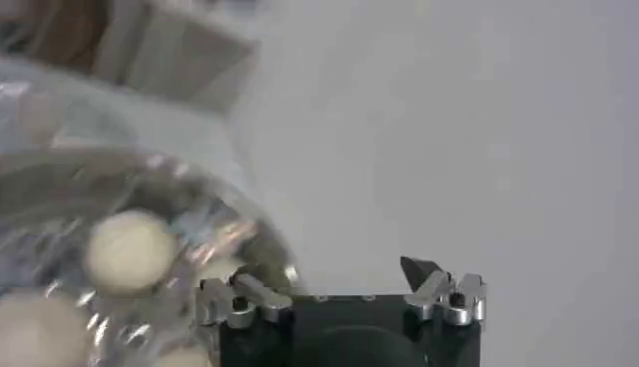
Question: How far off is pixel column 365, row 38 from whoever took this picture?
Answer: Approximately 59.8 centimeters.

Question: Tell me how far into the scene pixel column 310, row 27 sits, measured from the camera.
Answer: Approximately 70.3 centimeters.

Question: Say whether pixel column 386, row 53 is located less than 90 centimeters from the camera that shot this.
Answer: Yes.

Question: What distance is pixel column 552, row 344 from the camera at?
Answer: Approximately 36.9 centimeters.

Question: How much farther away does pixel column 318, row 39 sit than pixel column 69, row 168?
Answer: Approximately 38.7 centimeters.

